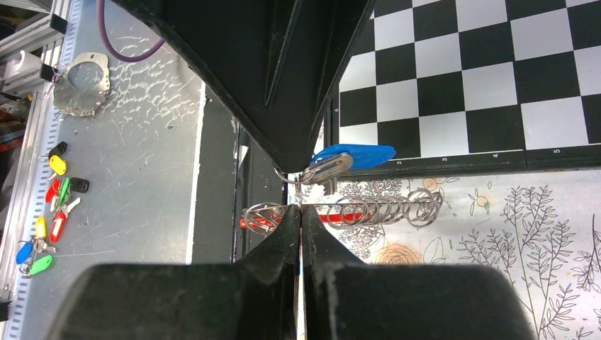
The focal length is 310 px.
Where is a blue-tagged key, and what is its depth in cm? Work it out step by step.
Position in the image: (25, 251)
Edge pixels: (17, 264), (31, 242)
Apparent size = sqrt((31 - 17)^2 + (264 - 242)^2) = 26 px
Real size ≈ 4.5 cm
Distance from the camera = focal length * real size / apparent size = 310 * 4.5 / 26 = 53.7 cm
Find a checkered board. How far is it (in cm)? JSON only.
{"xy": [470, 88], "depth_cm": 24.7}
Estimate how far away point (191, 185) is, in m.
0.380
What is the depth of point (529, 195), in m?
0.234
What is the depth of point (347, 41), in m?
0.101
